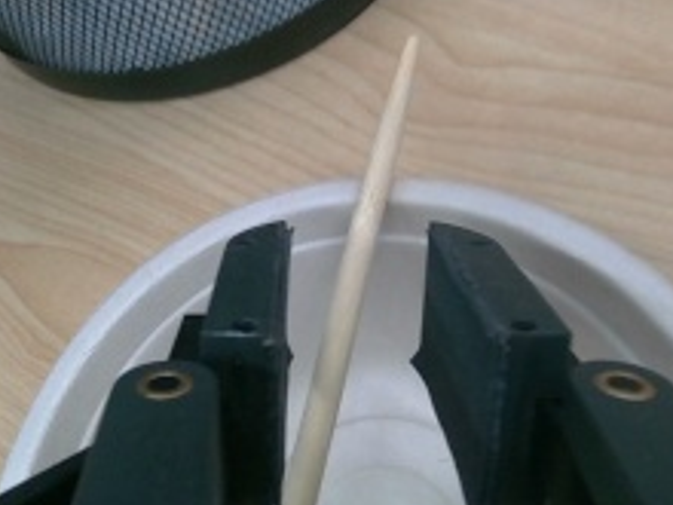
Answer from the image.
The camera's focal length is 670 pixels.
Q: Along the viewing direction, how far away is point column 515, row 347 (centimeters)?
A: 7.3
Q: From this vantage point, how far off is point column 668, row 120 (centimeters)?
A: 18.2
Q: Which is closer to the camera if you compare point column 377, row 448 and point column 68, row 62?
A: point column 377, row 448
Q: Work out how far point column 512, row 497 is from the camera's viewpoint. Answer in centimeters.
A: 7.7
